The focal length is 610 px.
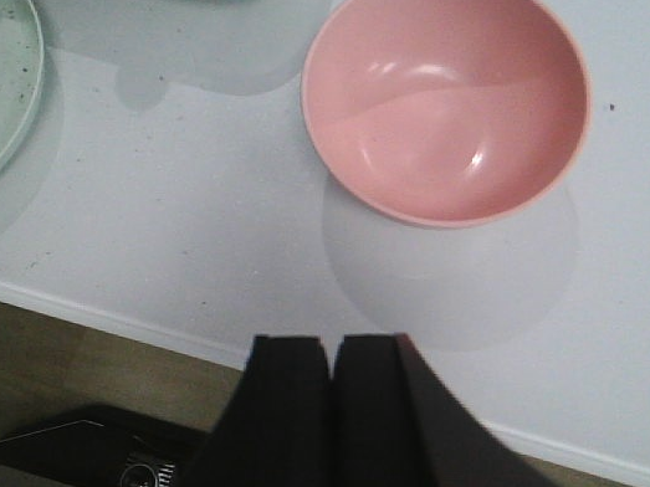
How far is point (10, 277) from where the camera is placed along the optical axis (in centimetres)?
32.8

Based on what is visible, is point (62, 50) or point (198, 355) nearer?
point (198, 355)

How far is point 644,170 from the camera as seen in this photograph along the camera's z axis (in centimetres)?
33.6

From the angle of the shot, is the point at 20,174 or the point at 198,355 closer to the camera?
the point at 198,355

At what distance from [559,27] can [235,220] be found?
7.59 inches

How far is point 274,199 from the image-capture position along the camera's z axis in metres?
0.34

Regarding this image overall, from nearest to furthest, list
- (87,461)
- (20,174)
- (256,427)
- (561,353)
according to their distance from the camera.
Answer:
(256,427) → (561,353) → (20,174) → (87,461)

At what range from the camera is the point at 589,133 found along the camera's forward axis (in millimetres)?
343

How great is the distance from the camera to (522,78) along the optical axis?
1.089ft

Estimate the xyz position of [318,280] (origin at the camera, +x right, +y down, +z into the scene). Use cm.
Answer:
(-0.3, 1.9, 32.6)

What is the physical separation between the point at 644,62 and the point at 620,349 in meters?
0.17

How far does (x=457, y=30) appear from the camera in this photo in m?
0.33

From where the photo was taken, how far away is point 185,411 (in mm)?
1060

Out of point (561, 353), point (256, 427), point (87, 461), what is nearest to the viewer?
point (256, 427)

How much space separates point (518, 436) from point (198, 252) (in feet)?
0.61

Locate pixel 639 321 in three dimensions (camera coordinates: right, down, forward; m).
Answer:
(0.160, 0.039, 0.316)

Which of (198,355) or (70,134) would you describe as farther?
(70,134)

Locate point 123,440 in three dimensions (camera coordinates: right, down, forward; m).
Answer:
(-0.306, 0.299, 0.950)

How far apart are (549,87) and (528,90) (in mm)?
14

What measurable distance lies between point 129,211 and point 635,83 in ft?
0.96

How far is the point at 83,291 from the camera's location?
1.068 feet

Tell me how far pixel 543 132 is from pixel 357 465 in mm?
276

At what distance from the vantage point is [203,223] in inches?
13.16
